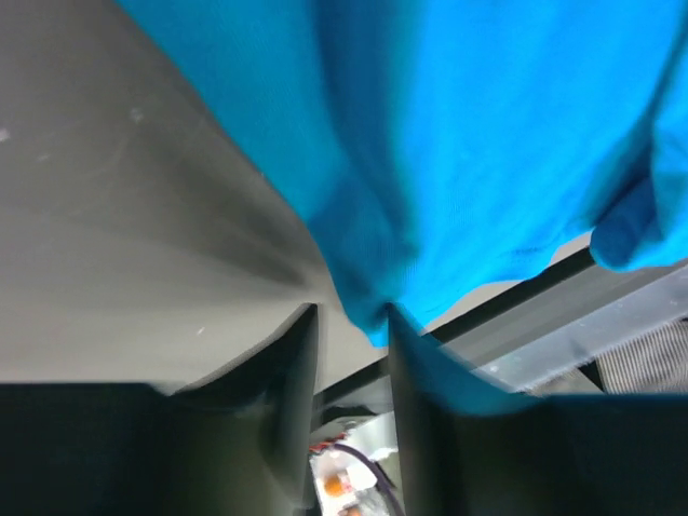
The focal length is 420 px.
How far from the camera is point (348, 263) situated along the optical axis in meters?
0.125

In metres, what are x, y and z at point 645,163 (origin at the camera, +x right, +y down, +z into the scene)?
(0.096, -0.030, 0.132)

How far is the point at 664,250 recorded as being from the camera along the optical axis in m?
0.148

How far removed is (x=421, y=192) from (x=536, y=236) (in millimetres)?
72

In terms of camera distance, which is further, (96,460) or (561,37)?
(561,37)

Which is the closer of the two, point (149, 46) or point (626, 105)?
point (149, 46)

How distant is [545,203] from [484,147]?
47 mm

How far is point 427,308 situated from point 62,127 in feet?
0.433

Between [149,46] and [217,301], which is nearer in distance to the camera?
[149,46]

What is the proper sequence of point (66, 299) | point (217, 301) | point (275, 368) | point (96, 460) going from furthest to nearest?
point (217, 301), point (66, 299), point (275, 368), point (96, 460)

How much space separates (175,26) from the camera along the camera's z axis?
0.198 feet

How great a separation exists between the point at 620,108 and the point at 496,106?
0.131ft

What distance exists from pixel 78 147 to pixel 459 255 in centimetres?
11.4

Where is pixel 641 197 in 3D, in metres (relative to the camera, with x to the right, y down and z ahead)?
(0.102, -0.021, 0.142)

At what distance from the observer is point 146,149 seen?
0.081 meters

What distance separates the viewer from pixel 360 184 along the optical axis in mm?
103

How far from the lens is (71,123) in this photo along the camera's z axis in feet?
0.236

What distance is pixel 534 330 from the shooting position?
1.104ft

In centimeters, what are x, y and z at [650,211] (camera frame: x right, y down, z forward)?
(10.4, -1.6, 14.1)

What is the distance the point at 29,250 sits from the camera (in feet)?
0.303

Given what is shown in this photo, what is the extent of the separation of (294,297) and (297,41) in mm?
100

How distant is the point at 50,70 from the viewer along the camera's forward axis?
6.4cm

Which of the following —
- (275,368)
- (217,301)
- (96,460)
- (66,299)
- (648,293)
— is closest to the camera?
(96,460)
